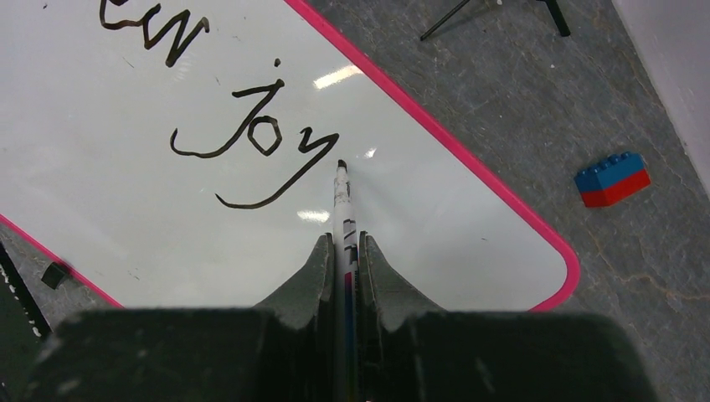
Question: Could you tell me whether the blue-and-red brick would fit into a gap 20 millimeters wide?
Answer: nope

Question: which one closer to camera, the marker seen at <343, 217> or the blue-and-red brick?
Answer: the marker

